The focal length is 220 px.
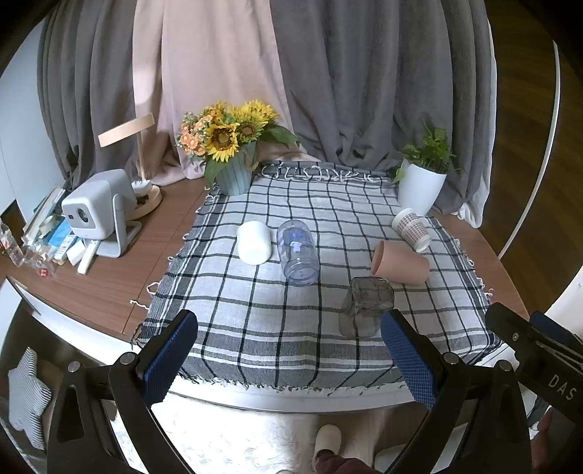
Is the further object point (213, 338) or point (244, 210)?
point (244, 210)

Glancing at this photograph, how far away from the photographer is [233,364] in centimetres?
29.2

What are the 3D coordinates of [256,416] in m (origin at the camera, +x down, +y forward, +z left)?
(0.742, 0.771, 0.144)

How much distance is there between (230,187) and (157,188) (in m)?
0.264

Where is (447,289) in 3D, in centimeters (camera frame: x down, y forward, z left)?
(9.1, 38.7, -33.9)

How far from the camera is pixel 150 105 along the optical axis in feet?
1.729

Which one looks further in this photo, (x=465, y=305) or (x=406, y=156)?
(x=406, y=156)

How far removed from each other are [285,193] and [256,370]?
1.625ft

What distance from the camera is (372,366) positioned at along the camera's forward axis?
0.949 ft

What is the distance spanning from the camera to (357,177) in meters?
0.709

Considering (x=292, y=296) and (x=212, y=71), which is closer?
(x=292, y=296)

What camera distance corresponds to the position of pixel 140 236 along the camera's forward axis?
49.9cm

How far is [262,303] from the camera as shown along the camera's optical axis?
1.216 feet

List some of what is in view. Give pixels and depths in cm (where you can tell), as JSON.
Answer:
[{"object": "pink-tan cup", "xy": [399, 263], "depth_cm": 36.9}, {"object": "white potted plant", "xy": [423, 179], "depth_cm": 50.5}, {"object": "patterned paper cup", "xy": [412, 229], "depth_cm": 46.0}, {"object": "smoky square glass", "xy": [365, 305]}, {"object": "grey projector", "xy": [97, 210]}, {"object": "clear blue-tinted cup", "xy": [298, 252]}]

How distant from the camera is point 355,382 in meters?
0.310

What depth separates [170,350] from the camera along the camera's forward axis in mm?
76

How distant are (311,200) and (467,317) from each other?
0.496 metres

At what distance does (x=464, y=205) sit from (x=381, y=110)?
425mm
